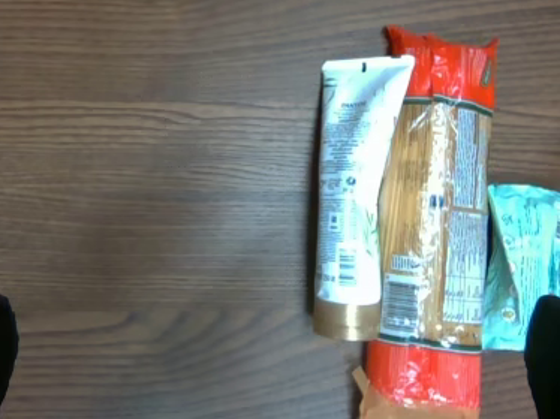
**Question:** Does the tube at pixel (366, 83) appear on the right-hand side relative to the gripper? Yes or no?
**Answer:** yes

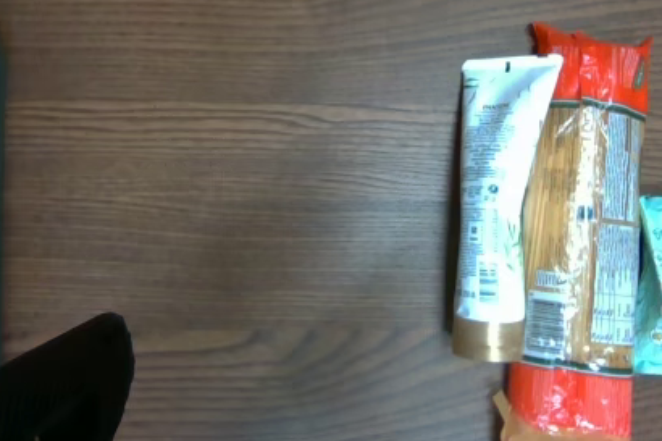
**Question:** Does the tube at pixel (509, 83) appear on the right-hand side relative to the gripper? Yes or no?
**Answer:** yes

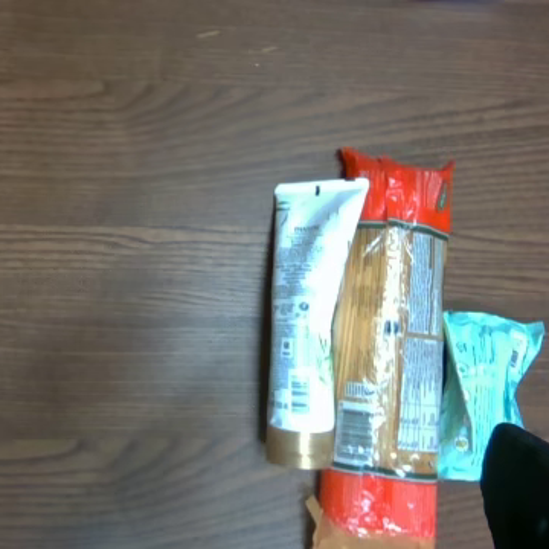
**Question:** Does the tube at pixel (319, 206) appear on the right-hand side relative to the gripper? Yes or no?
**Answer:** yes

